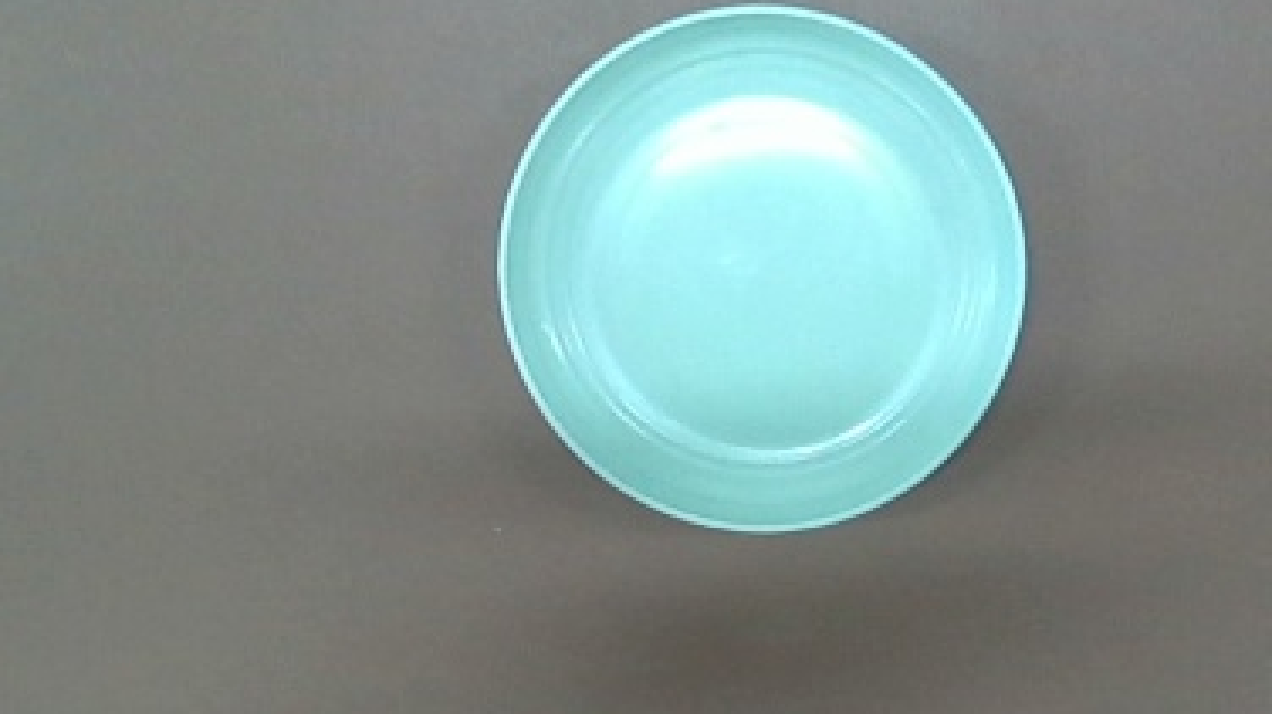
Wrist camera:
The green plate located at 766,238 is roughly 19.6 cm across.
Along the camera's viewing axis, the green plate located at 766,238 is 51.0 cm out.
